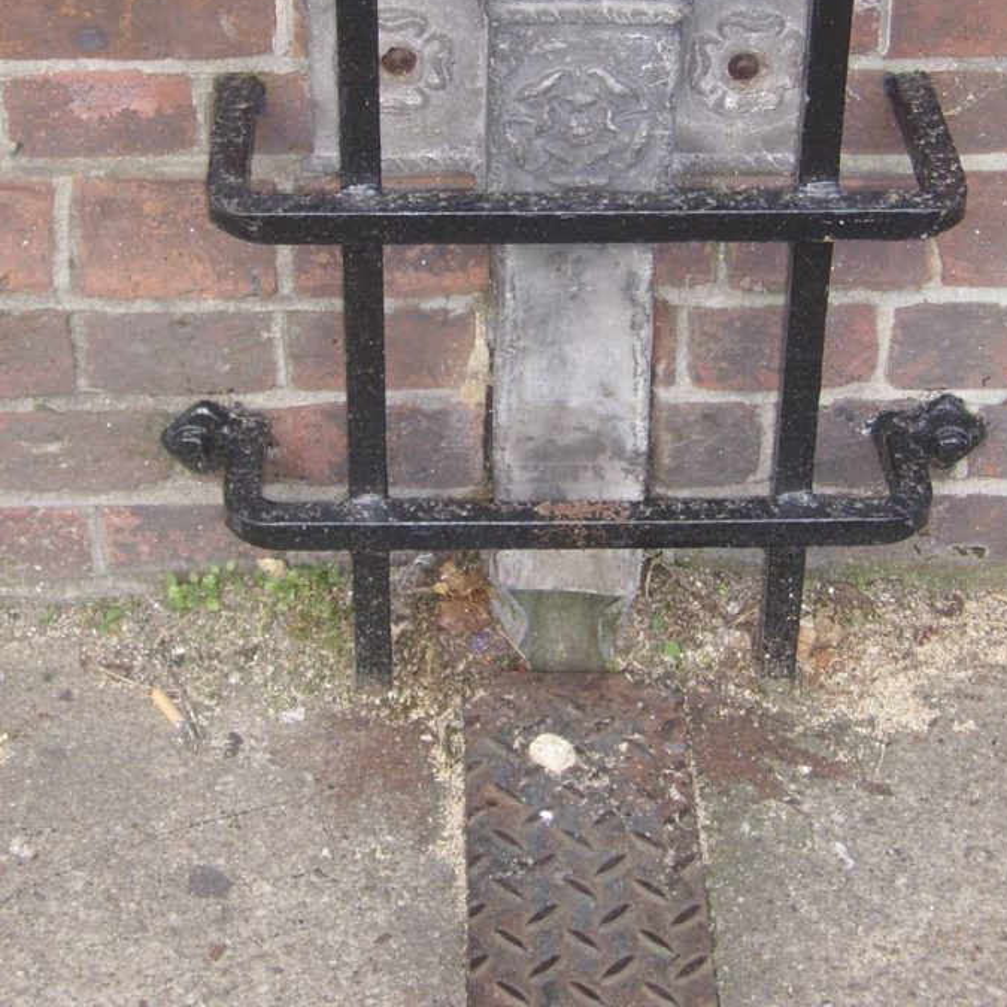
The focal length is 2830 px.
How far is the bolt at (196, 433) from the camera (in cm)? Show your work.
Edge pixels: (203, 401), (203, 474)
Real size ≈ 4.4 cm
Apparent size = 474 − 401 = 73 px
Distance from the camera = focal length × real size ÷ apparent size = 2830 × 4.4 ÷ 73 = 170.6 cm
